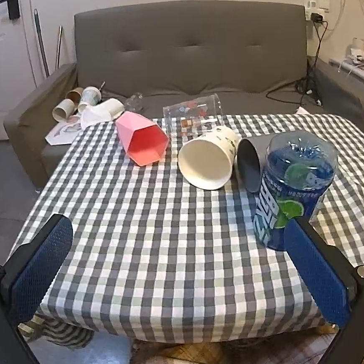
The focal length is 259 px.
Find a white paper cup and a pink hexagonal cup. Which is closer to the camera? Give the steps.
White paper cup: pixel (208, 157), depth ≈ 32.4 cm
Pink hexagonal cup: pixel (143, 141), depth ≈ 37.9 cm
Comparison: 32.4 < 37.9
Closer to the camera: white paper cup
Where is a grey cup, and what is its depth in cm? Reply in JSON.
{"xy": [249, 163], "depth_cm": 33.5}
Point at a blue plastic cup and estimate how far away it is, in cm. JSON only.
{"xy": [293, 187], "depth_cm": 19.9}
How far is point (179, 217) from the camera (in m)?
0.295
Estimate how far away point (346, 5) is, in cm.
107.6
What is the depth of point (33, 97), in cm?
92.1
